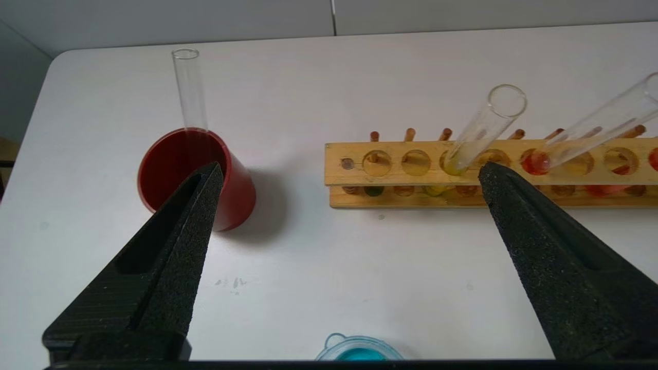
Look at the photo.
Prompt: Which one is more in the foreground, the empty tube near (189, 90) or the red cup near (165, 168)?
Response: The empty tube.

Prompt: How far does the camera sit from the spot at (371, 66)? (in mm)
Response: About 401 mm.

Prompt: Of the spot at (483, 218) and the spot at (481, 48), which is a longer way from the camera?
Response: The spot at (481, 48).

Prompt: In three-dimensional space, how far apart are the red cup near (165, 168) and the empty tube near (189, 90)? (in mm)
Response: About 94 mm.

